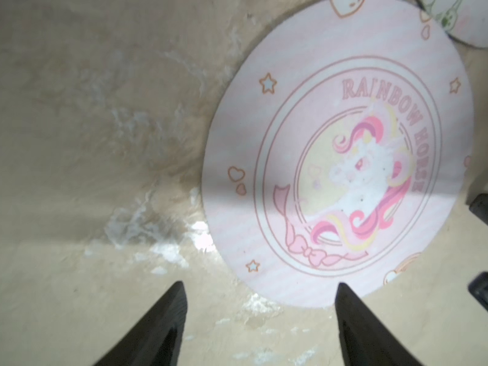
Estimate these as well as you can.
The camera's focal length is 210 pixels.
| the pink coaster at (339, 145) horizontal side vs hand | Right. |
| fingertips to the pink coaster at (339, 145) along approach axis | 47 mm. |
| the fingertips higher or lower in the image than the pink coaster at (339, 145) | Lower. |
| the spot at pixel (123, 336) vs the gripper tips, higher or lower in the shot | Lower. |
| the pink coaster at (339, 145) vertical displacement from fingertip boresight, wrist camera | Up by 52 mm. |
